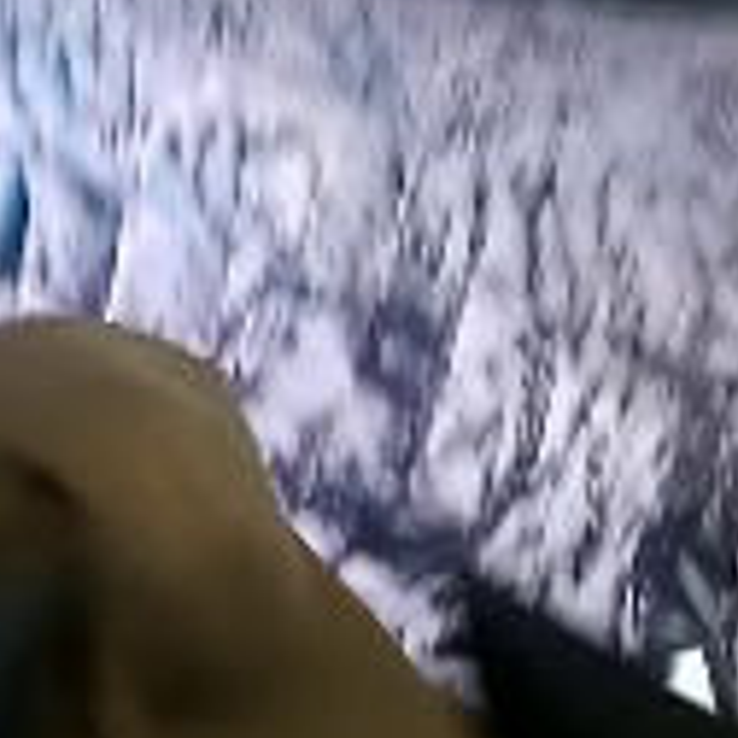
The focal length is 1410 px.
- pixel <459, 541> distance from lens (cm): 56.4
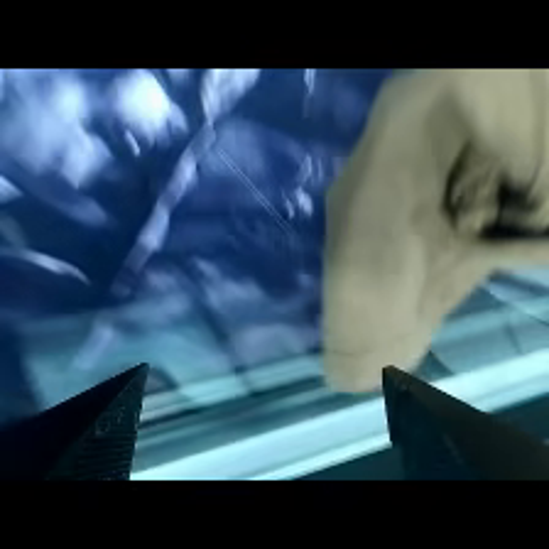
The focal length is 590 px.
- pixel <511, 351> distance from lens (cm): 36.5
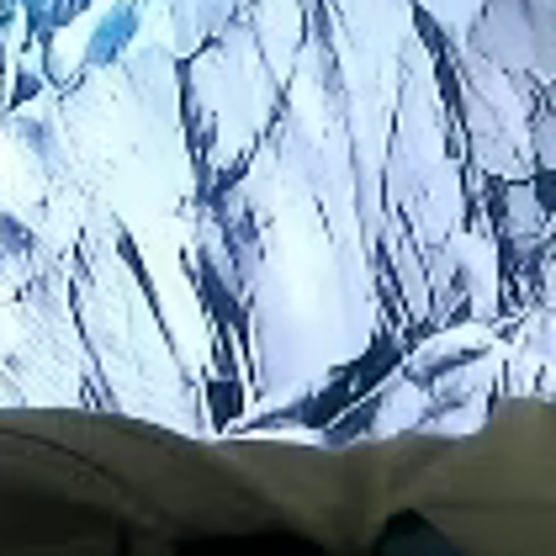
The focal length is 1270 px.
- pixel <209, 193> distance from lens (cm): 30.9
